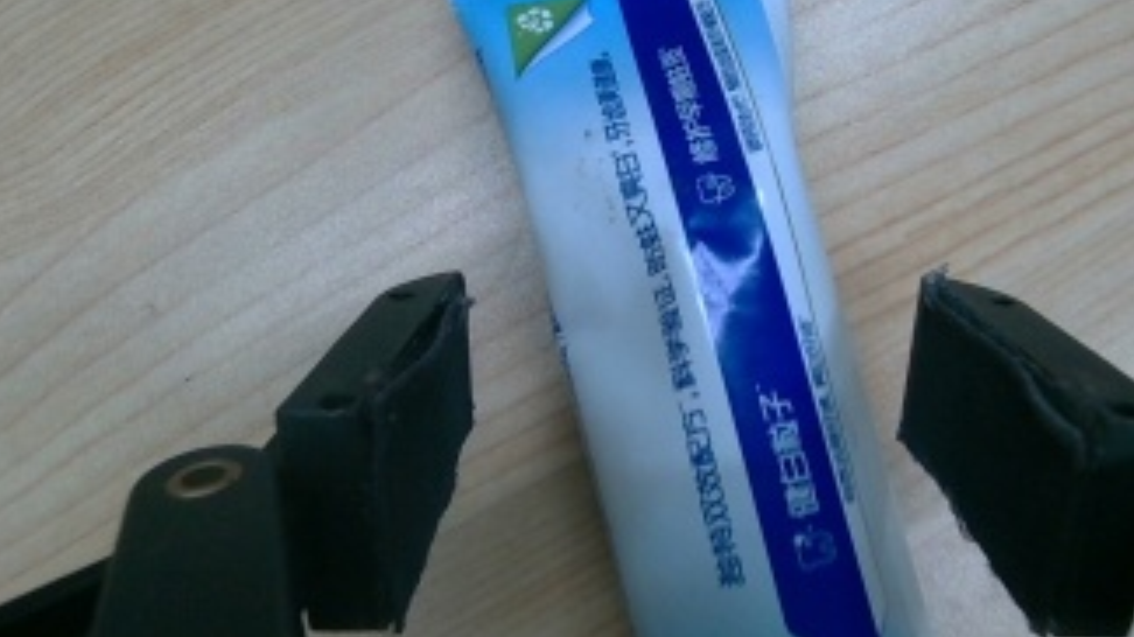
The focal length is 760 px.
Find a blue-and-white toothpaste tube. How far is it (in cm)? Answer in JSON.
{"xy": [624, 22], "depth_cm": 12.3}
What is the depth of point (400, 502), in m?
0.075
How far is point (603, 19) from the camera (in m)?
0.124
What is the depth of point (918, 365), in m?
0.093
